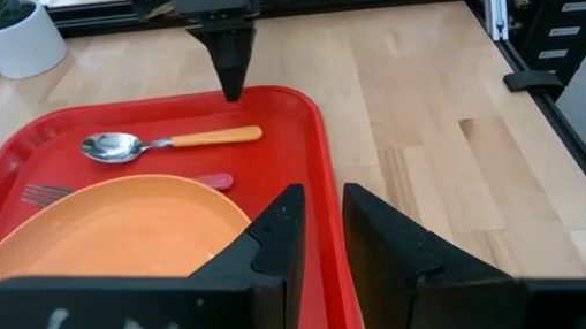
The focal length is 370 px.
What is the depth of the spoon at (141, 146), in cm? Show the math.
True span: about 18.6 cm
Endpoints: (81, 149), (251, 141)
Span in pixels = sqrt((251 - 81)^2 + (149 - 141)^2) = 170 px
Distance = focal length * true span / span in pixels = 370 * 18.6 / 170 = 40.5 cm
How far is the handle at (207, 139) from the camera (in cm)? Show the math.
True span: about 9.8 cm
Endpoints: (171, 144), (261, 132)
Span in pixels = sqrt((261 - 171)^2 + (144 - 132)^2) = 91 px
Distance = focal length * true span / span in pixels = 370 * 9.8 / 91 = 39.8 cm
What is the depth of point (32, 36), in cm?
50.2
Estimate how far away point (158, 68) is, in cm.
51.5
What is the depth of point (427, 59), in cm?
47.6
